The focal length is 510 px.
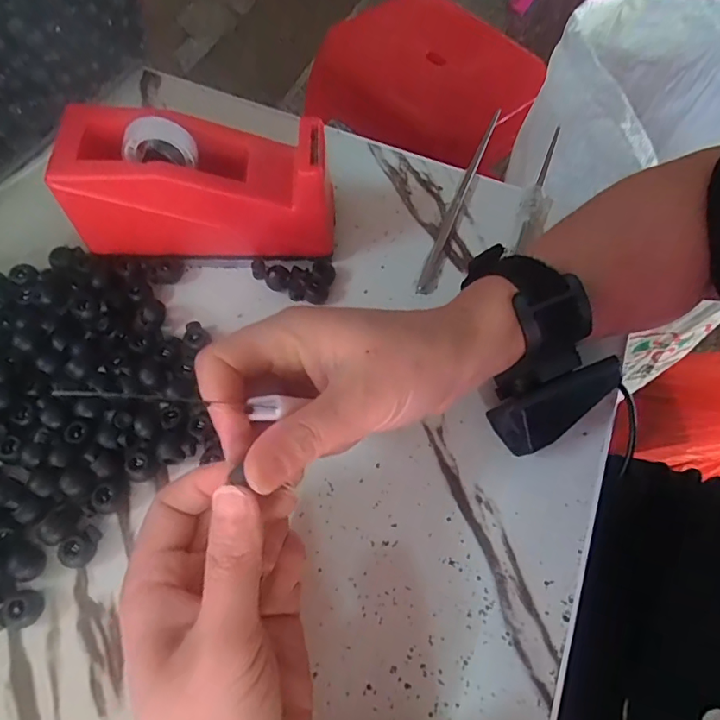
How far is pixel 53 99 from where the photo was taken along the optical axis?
0.332 meters

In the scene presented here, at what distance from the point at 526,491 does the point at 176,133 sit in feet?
0.876

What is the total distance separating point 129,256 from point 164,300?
3.3 centimetres

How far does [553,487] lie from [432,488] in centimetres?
6.5

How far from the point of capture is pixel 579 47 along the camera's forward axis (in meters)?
0.477

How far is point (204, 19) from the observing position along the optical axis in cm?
144.7

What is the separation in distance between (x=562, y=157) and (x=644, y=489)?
13.53 inches

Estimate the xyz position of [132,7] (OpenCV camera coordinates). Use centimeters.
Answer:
(-15.7, -24.3, 35.0)

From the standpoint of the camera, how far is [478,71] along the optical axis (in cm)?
79.9

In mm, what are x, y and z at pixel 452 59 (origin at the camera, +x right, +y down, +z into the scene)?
(141, -456, 771)

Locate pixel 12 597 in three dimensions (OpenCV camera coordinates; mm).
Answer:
(-156, 107, 228)

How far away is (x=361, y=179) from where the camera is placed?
358 mm

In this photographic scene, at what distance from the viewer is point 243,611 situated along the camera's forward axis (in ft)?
0.557

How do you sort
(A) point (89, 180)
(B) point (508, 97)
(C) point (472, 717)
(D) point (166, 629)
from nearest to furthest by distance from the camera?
(D) point (166, 629) → (C) point (472, 717) → (A) point (89, 180) → (B) point (508, 97)

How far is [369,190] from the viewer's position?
1.162 feet

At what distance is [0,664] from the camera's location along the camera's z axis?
22.4cm

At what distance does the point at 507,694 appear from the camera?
22.9cm

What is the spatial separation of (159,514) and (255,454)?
0.055 meters

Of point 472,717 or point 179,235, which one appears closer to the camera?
point 472,717

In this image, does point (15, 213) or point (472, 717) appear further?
point (15, 213)

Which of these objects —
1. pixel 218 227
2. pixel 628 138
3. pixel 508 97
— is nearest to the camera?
pixel 218 227

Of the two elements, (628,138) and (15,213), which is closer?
(15,213)

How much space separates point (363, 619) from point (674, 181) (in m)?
0.291
